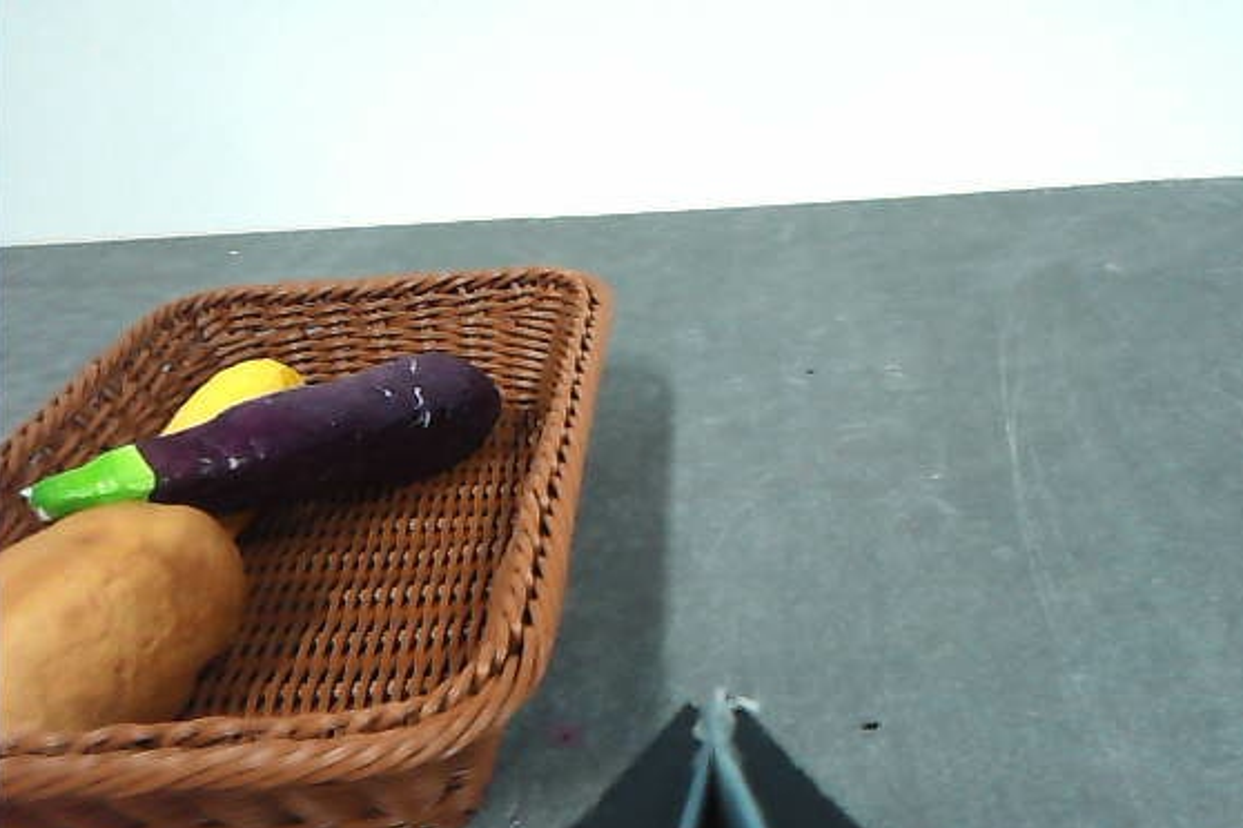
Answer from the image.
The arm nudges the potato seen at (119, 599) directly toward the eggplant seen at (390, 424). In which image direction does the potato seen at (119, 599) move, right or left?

right

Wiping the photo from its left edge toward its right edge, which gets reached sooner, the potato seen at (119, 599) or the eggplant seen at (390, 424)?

the potato

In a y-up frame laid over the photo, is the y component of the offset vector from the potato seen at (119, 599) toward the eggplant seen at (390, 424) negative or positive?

positive

